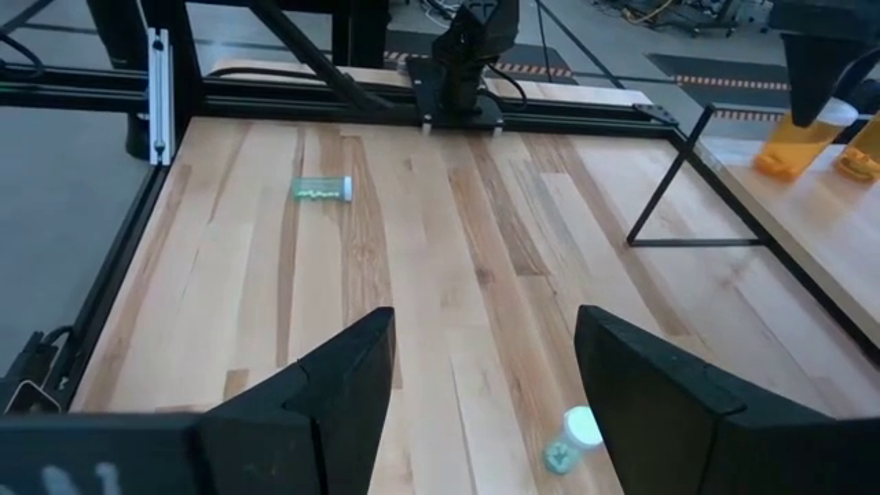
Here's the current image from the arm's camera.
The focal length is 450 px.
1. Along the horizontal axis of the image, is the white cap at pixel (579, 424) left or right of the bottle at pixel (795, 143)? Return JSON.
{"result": "left"}
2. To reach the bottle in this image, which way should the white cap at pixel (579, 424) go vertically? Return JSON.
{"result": "up"}
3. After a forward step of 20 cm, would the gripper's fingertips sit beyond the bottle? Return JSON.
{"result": false}
